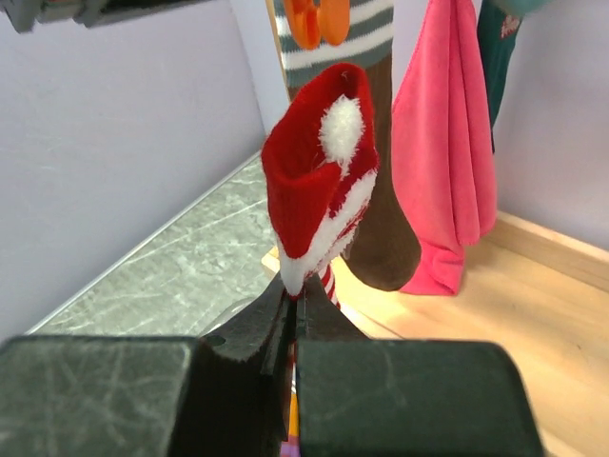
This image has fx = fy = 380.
Question: More than 80 centimeters between the camera and the spot at pixel (512, 102)?
Answer: no

Question: Say whether the spot at pixel (411, 118) sits closer to the lens than the spot at pixel (337, 83) does.
Answer: no

Question: Say whether the spot at pixel (312, 48) sits closer to the lens than the spot at pixel (426, 281) does.
Answer: yes

